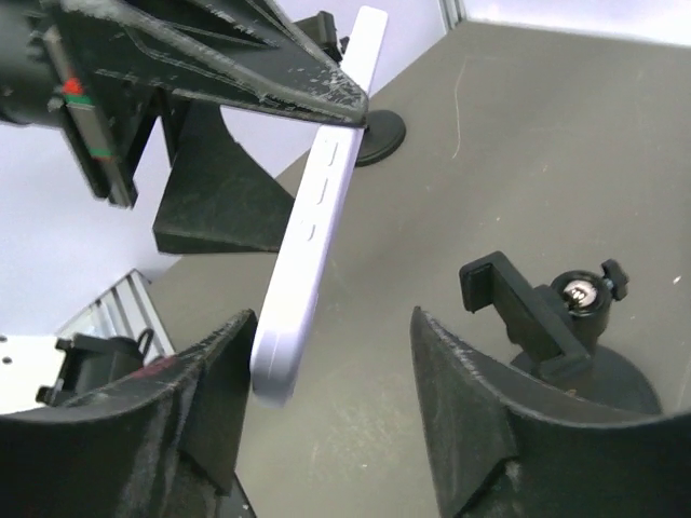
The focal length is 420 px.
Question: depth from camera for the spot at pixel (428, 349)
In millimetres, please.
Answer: 119 millimetres.

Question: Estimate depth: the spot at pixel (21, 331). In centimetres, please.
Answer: 63.1 centimetres.

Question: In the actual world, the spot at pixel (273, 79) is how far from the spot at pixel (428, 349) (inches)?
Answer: 3.5 inches.

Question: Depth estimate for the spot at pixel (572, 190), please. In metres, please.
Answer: 0.447 metres.

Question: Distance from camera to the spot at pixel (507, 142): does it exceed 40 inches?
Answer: No.

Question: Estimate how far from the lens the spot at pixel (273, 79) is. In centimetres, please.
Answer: 12.1 centimetres.

